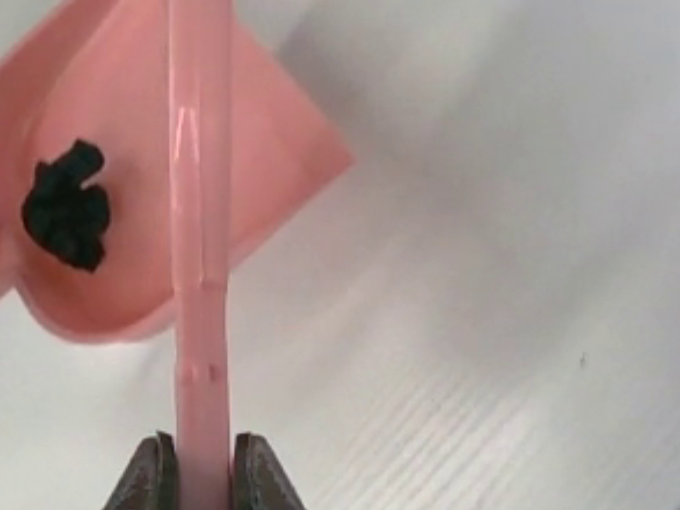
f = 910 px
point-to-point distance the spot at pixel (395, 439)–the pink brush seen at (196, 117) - 27.6 cm.
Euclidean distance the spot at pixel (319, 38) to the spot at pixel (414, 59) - 4.7 cm.
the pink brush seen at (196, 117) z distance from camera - 13.7 cm.
